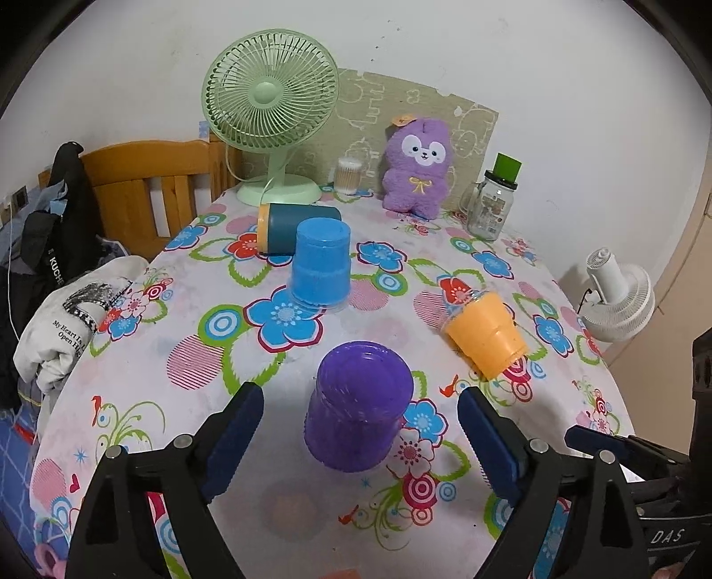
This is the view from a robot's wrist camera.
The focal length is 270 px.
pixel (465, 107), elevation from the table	10.4 in
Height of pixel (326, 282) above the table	1.4 in
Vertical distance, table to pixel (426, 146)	5.8 in
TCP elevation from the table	3.5 in
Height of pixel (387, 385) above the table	3.3 in
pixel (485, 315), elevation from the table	2.3 in
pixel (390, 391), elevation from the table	3.2 in
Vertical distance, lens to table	8.0 in
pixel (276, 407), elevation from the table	0.0 in
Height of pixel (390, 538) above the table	0.0 in
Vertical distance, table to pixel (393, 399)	3.2 in
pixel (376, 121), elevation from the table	6.8 in
